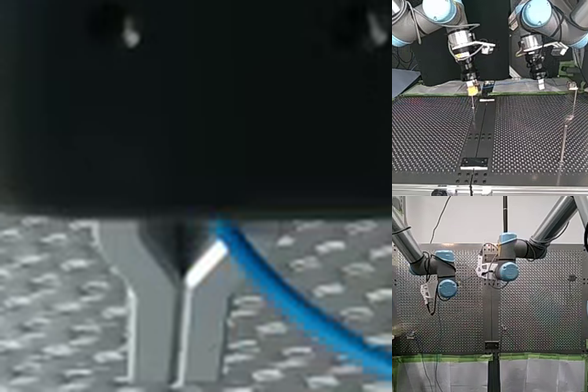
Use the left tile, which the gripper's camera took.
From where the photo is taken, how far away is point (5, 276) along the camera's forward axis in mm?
440

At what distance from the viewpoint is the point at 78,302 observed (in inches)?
16.98

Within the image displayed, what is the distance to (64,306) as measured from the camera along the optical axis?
0.431m

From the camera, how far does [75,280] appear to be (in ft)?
1.436

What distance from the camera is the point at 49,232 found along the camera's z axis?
0.453 metres

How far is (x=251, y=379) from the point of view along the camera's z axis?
409mm
